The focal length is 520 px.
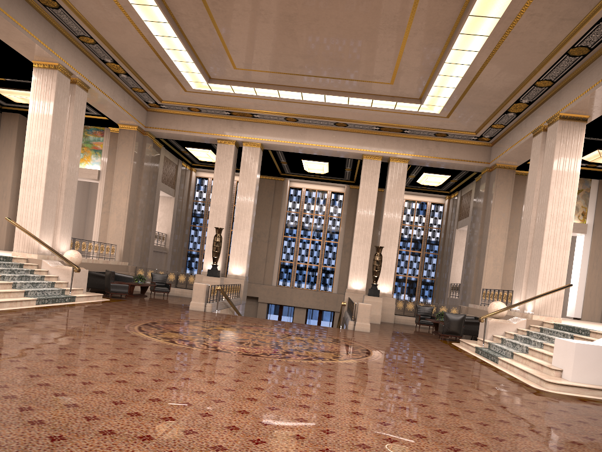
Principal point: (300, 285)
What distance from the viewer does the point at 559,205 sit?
13442 mm

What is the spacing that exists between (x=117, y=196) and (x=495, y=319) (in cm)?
1445

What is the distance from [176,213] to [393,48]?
15506 mm

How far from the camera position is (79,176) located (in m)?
20.7

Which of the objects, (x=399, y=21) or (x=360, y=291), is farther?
(x=360, y=291)

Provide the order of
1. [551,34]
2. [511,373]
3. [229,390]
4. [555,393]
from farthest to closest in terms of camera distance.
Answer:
[551,34] > [511,373] > [555,393] > [229,390]

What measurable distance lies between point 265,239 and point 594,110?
17021mm

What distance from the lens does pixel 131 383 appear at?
5.61 metres

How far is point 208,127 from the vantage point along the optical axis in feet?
66.7

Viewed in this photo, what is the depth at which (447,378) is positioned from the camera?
27.7 feet

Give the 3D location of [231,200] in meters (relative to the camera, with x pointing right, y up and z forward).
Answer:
(-2.83, 3.45, 21.03)

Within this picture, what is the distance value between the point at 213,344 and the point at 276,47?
8.97m

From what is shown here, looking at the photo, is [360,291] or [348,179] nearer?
[360,291]

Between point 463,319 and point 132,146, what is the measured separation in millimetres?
13776

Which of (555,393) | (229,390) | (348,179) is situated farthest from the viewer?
(348,179)

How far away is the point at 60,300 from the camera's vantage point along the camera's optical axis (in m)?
12.8

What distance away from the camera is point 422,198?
89.3ft

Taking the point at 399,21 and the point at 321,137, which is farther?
the point at 321,137

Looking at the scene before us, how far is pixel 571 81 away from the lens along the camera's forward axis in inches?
515

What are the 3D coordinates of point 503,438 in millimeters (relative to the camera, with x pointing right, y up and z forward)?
(2037, -1534, 5210)

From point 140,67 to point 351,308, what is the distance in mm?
10124

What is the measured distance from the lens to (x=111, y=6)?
41.3 ft

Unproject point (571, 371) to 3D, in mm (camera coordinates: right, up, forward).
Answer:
(4579, -1458, 8779)
